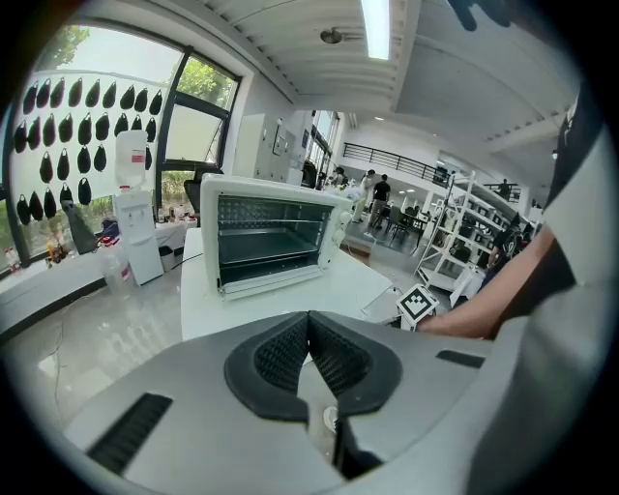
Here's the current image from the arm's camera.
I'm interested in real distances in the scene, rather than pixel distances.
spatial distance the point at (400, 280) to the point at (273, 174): 2.66 m
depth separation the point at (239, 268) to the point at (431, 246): 1.84 m
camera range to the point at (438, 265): 1.83 m
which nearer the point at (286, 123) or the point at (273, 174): The point at (273, 174)
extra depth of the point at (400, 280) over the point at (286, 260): 1.65 m
